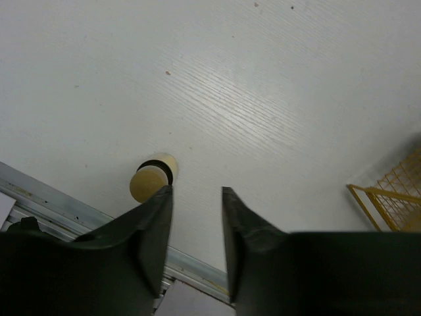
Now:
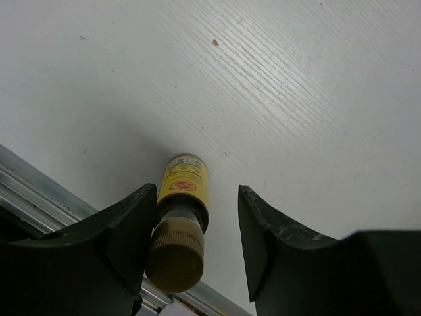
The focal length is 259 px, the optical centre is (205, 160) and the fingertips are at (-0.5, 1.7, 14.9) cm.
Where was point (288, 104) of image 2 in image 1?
[227, 104]
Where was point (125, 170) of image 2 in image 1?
[118, 176]
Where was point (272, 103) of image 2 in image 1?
[216, 106]
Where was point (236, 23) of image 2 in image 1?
[179, 58]
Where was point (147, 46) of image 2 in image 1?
[121, 83]
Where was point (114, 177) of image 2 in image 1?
[111, 183]
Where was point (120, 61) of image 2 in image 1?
[104, 97]
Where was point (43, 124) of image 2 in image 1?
[52, 151]
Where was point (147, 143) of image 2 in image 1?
[132, 152]
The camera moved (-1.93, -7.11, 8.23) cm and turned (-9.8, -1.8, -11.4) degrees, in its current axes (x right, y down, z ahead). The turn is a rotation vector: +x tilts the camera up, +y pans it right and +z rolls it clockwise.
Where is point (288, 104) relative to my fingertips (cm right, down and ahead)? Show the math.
In image 1: (227, 104)
Lens distortion: small
With the camera's turn undone = (227, 104) rotated by (9.8, 1.8, 11.4) degrees = (252, 62)
Disparity in y = 62 - 104 = -42 px
Pixels from centre = 62 - 160 = -98 px
Depth = (focal length * move down - pixels from centre * move ahead) / disparity = (259 * (-7.11) - (-98) * 8.23) / (-42) = (-1841.49 - (-806.54)) / (-42) = -1034.95 / (-42) = 24.6 cm
Right of the camera = (x - centre x) * depth / focal length = (288 - 205) * 24.6 / 259 = 7.9 cm
Down from the camera = (y - centre y) * depth / focal length = (104 - 160) * 24.6 / 259 = -5.3 cm
Offset = (right, down, depth) - fingertips = (7.9, -5.3, 24.6) - (-0.5, 1.7, 14.9) = (8.4, -7.0, 9.7) cm
Would closing now pinch that exact spot? no
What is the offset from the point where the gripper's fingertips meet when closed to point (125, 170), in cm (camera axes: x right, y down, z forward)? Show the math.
In image 1: (118, 176)
Lens distortion: small
With the camera's turn undone = (118, 176) rotated by (9.8, 1.8, 11.4) degrees = (129, 115)
Disparity in y = 115 - 170 = -55 px
Pixels from centre = 115 - 160 = -45 px
Depth = (focal length * move down - pixels from centre * move ahead) / disparity = (259 * (-7.11) - (-45) * 8.23) / (-55) = (-1841.49 - (-370.35)) / (-55) = -1471.14 / (-55) = 26.7 cm
Right of the camera = (x - centre x) * depth / focal length = (125 - 205) * 26.7 / 259 = -8.2 cm
Down from the camera = (y - centre y) * depth / focal length = (170 - 160) * 26.7 / 259 = 1.0 cm
Offset = (right, down, depth) - fingertips = (-8.2, 1.0, 26.7) - (-0.5, 1.7, 14.9) = (-7.7, -0.7, 11.8) cm
Would closing now pinch that exact spot? no
